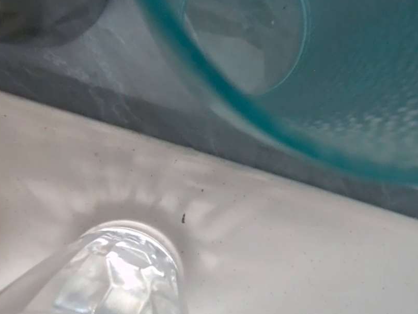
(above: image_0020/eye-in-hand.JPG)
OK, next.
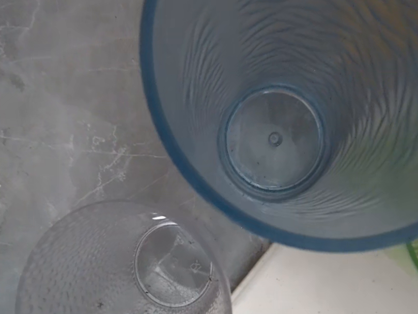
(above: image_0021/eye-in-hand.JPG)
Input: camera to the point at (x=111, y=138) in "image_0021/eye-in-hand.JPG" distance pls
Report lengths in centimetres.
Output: 22.1 cm
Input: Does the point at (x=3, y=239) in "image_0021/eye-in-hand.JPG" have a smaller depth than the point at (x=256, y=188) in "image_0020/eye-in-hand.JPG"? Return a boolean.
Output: False
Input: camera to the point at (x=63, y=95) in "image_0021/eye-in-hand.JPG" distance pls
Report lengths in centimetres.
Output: 22.7 cm
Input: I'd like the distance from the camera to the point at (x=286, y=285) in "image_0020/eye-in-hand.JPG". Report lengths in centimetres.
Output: 16.0 cm
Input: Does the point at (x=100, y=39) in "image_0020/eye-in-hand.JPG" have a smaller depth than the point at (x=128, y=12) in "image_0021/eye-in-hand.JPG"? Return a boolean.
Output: True
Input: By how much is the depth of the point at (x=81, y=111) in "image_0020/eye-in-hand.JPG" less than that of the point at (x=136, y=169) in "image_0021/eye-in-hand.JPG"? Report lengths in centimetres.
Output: 7.3 cm
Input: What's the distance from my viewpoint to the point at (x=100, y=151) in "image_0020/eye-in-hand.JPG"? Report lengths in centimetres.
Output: 14.4 cm
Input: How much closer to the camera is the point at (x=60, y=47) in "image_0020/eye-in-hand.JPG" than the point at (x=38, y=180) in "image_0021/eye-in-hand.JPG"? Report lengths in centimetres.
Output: 8.1 cm
